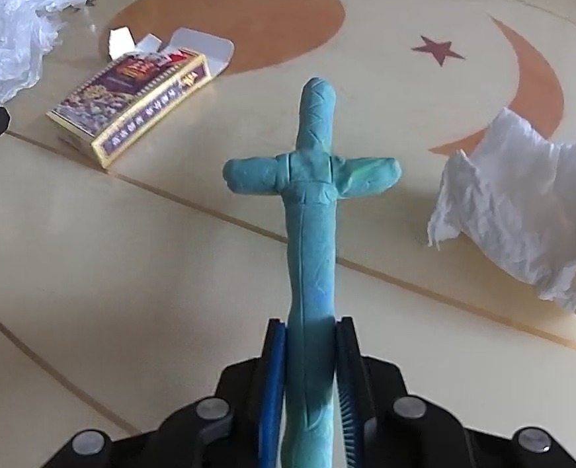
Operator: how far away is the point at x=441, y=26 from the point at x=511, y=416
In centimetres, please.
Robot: About 28.4 cm
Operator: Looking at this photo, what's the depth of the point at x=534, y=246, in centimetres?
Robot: About 14.0 cm
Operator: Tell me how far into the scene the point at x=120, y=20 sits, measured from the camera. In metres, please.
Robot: About 0.313 m
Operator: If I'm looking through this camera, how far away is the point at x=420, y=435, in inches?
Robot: About 2.6 in
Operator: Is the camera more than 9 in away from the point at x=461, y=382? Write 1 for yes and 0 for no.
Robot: 0
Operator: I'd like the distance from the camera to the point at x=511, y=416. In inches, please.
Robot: About 5.1 in
